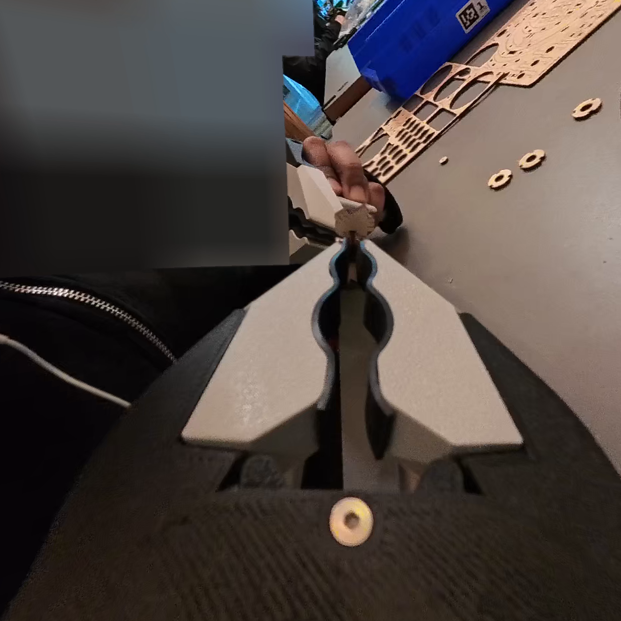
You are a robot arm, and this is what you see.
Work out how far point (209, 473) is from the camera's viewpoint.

The camera is 6.5 centimetres from point (209, 473).

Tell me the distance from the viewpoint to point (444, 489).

About 5.8 centimetres from the camera.

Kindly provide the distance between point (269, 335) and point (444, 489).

That's roughly 5.0 centimetres.

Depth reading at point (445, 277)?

Somewhere near 23.5 centimetres.

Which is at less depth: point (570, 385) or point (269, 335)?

Point (269, 335) is the nearer one.

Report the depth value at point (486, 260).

It's roughly 21.4 centimetres from the lens.

